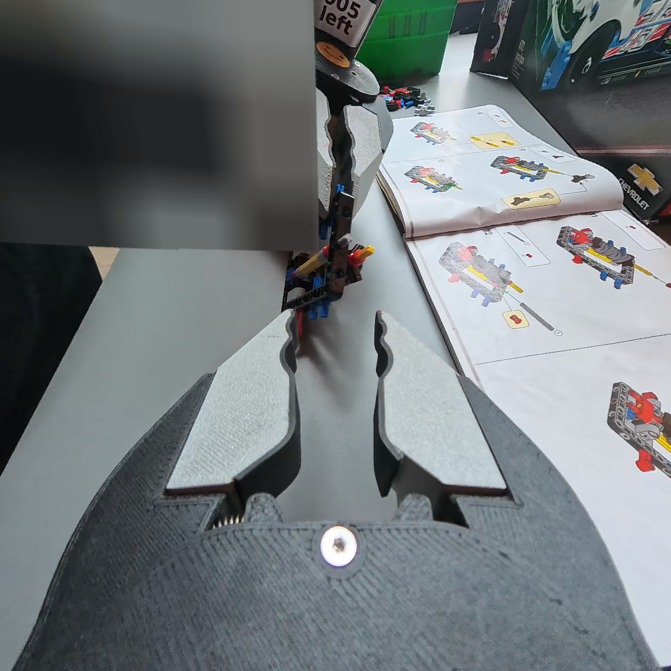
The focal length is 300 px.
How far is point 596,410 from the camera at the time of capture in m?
0.162

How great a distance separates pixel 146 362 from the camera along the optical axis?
0.212 meters

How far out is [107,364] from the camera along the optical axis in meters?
0.214

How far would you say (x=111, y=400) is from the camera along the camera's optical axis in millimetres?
196

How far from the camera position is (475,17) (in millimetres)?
623

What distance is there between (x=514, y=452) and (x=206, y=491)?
0.070 metres

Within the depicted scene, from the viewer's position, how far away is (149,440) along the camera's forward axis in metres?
0.072

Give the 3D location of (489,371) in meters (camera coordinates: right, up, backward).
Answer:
(0.095, -0.023, -0.182)

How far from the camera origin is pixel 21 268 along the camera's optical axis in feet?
0.697

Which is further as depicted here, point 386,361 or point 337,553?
point 386,361

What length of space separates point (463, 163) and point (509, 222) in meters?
0.106

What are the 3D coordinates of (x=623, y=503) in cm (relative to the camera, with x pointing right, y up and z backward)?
(13.5, -7.9, -13.6)

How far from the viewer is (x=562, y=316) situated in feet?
0.657

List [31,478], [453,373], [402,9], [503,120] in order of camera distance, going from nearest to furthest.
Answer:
[453,373] < [31,478] < [503,120] < [402,9]

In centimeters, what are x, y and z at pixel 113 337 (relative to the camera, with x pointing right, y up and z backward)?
(-17.0, -0.3, -22.9)

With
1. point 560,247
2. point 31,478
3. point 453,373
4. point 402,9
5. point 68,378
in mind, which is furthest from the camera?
point 402,9

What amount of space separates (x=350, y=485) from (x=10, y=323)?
246mm

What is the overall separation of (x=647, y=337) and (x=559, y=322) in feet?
0.161

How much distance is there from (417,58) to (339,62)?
398 mm

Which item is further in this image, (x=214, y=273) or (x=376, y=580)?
(x=214, y=273)

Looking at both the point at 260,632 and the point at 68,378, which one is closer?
the point at 260,632

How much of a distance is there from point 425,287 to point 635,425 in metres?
0.144

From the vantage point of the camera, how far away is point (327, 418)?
17.6 cm
